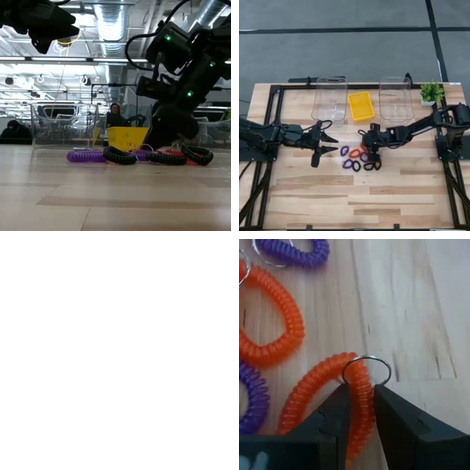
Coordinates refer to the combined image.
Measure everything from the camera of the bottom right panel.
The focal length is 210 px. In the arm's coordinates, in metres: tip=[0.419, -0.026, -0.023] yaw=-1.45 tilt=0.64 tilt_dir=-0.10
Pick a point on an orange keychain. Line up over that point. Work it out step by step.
Orange keychain: pixel (361, 401)
Where the gripper would land: (361, 391)
Gap right in the image ≈ -0.002 m
Gap up in the image ≈ -0.005 m
Image right, in the arm's axes = (cos(yaw), sin(yaw)) = (cos(-1.45), sin(-1.45)) = (0.121, -0.993)
Image up, in the arm's axes = (-sin(yaw), cos(yaw)) = (0.993, 0.121)
Move = gap right × image right + gap up × image up = -0.002 × (0.121, -0.993) + (-0.005) × (0.993, 0.121) = (-0.005, 0.001) m
Goal = tip + move = (0.419, -0.026) + (-0.005, 0.001) = (0.414, -0.025) m
Distance to move = √((-0.005)² + 0.001²) = 0.005 m
Lined up before the move (within 0.02 m)? 0.005 < 0.02, so yes
